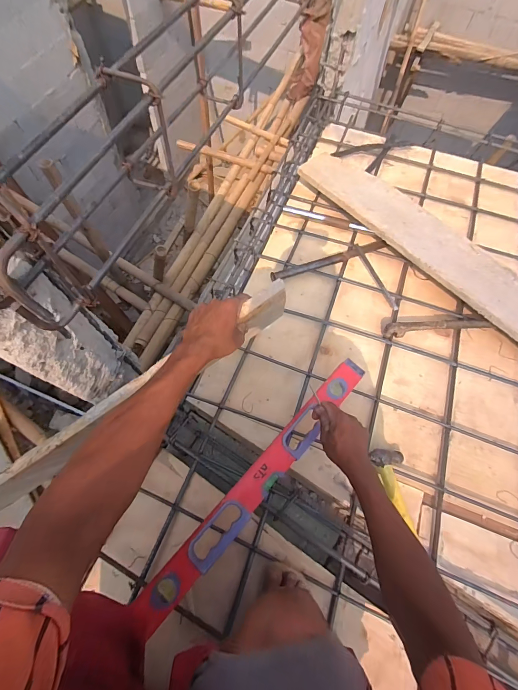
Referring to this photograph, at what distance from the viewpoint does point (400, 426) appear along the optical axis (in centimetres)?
72.6

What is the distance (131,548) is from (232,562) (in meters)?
0.19

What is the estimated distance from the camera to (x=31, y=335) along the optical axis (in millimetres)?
331

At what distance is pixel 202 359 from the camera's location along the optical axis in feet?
1.33

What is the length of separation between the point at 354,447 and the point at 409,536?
0.439 ft

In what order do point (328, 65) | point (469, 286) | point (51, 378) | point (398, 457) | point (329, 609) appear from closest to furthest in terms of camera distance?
1. point (51, 378)
2. point (329, 609)
3. point (398, 457)
4. point (469, 286)
5. point (328, 65)

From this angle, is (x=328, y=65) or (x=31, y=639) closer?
(x=31, y=639)

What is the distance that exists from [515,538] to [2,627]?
2.712 feet

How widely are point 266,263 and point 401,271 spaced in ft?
1.27

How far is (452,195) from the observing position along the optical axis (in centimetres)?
109.5

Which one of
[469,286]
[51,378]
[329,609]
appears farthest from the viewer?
[469,286]

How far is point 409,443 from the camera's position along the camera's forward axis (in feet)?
2.33

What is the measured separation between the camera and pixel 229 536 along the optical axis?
0.54 metres

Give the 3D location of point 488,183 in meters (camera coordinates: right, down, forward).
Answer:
(0.768, -0.539, 1.079)

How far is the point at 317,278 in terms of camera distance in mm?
885

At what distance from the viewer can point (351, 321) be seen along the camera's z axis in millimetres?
837

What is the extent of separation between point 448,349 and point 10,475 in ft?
3.04

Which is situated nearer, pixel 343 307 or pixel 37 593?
pixel 37 593

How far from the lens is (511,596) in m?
0.60

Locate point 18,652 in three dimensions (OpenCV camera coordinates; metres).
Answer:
(-0.140, 0.179, 0.188)

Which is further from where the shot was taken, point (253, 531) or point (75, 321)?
point (253, 531)

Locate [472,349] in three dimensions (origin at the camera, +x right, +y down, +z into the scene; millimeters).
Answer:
(547, 10, 829)

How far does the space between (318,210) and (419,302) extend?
1.349 ft
